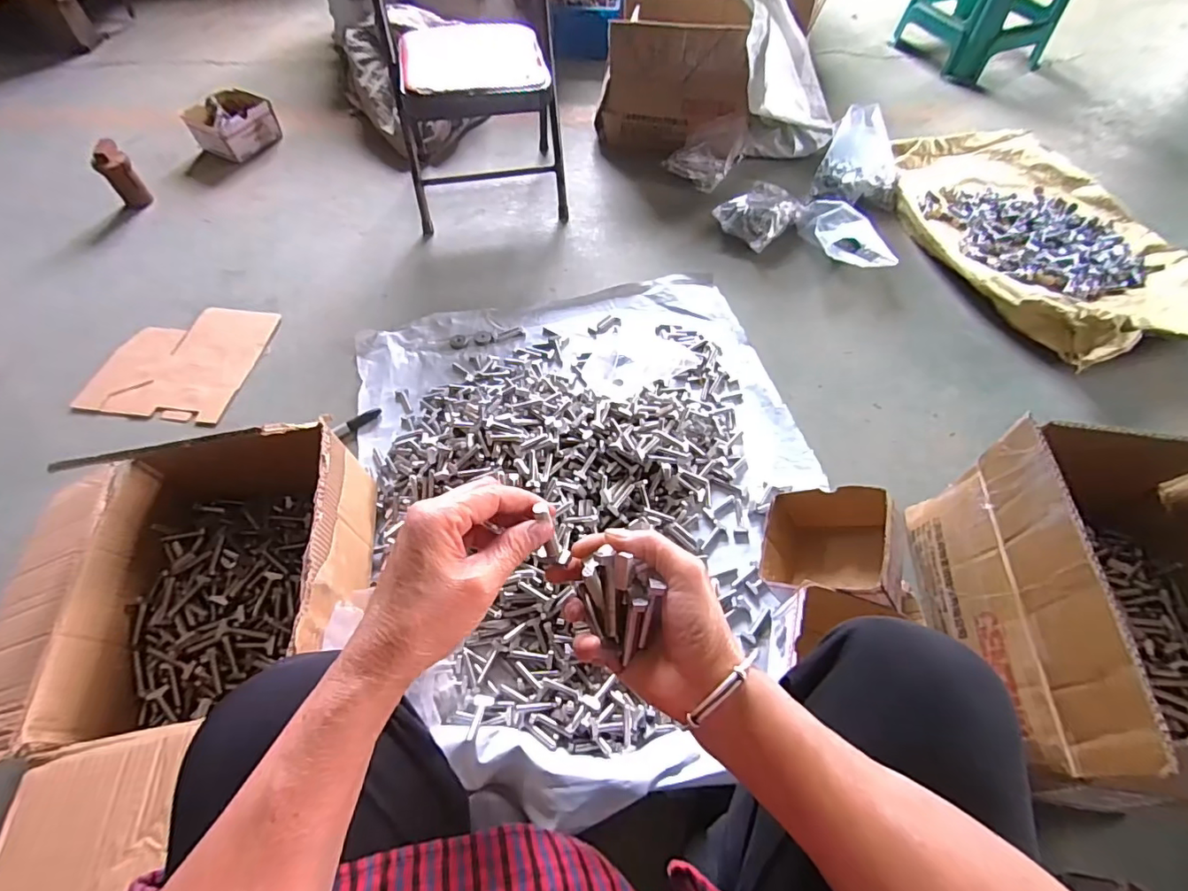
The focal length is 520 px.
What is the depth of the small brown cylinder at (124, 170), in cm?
115.3
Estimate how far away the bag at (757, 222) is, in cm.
111.6
